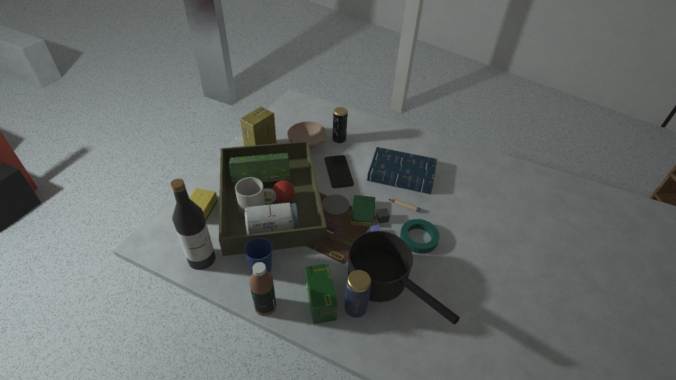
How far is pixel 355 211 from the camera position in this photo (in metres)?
1.312

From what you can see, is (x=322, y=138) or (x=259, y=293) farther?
(x=322, y=138)

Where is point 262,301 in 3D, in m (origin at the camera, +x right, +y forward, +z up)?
(-0.184, 1.028, -0.272)

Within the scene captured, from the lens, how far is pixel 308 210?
4.392 ft

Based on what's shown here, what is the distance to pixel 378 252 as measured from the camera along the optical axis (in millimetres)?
1230

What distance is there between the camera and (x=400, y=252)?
118.0cm

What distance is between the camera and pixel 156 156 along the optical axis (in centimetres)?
270.6

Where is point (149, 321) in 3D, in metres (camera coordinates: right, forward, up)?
(-0.853, 1.906, -0.597)

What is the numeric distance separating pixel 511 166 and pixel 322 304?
0.917 metres

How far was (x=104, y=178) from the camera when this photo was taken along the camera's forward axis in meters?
2.548

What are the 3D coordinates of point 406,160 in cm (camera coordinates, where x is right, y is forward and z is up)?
(24.1, 148.4, 10.5)

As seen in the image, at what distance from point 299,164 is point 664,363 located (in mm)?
1165

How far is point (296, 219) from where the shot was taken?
1.219 meters

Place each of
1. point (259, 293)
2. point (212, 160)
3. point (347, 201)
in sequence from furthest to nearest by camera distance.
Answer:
point (212, 160), point (347, 201), point (259, 293)

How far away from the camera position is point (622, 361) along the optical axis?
1028 millimetres

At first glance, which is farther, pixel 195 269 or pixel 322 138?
pixel 322 138

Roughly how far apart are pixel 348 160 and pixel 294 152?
198mm

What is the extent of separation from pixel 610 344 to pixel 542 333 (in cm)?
16.8

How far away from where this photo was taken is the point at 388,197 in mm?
1400

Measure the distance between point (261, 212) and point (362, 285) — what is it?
0.384 m

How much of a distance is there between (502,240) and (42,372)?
1.875m

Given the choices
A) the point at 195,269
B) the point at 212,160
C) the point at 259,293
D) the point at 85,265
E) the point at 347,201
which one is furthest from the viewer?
the point at 85,265
